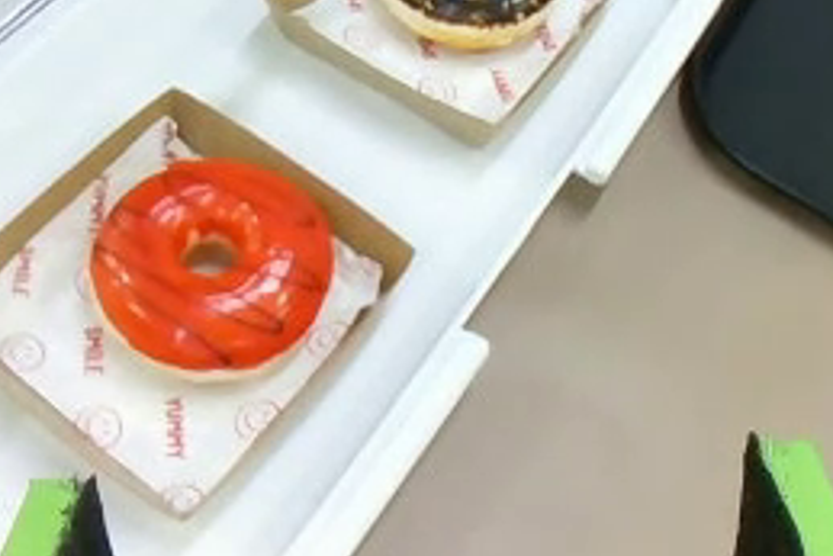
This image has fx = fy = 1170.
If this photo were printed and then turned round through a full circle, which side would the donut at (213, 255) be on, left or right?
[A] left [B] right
[A]
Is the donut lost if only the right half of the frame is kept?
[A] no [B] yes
[B]
